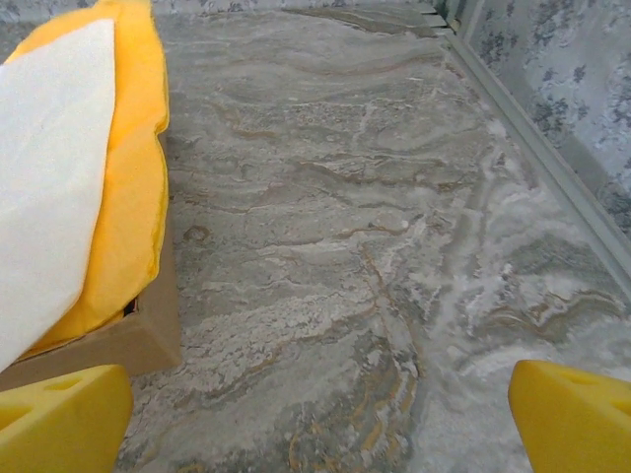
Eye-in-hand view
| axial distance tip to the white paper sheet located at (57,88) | 14.6cm |
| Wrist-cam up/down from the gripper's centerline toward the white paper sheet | up |
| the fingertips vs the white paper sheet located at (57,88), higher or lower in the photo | lower |
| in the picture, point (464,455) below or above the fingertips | below |
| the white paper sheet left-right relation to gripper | left |
